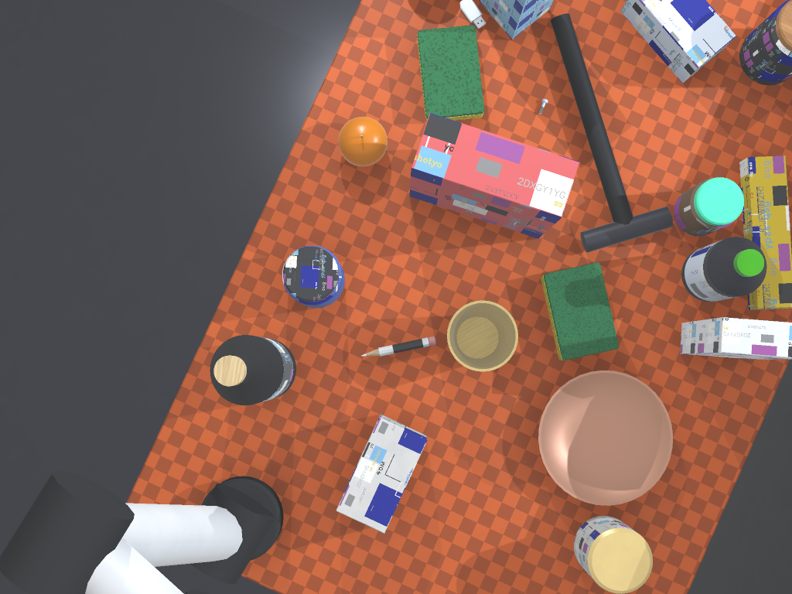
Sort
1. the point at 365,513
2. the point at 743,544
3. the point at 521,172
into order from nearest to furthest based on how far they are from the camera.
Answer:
the point at 521,172 < the point at 365,513 < the point at 743,544

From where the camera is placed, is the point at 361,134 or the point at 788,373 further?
the point at 788,373

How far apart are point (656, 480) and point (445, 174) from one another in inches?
18.27

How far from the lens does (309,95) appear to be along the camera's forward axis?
2325 millimetres

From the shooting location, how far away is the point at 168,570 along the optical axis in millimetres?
2270

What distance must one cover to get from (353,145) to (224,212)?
1.000m

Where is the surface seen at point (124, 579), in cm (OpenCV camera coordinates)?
(-22.0, 22.9, 91.2)

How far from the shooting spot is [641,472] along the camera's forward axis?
1.373 m

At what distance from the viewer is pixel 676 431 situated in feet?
4.561

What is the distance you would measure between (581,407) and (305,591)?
407 mm

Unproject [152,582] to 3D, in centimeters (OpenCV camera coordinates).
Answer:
(-20.1, 23.7, 93.1)

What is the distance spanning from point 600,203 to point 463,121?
200 mm

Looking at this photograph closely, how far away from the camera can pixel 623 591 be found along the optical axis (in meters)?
1.271

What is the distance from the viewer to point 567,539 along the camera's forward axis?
1.383 m

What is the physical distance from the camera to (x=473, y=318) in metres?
1.395

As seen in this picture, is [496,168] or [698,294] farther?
[698,294]

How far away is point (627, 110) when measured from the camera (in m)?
1.414
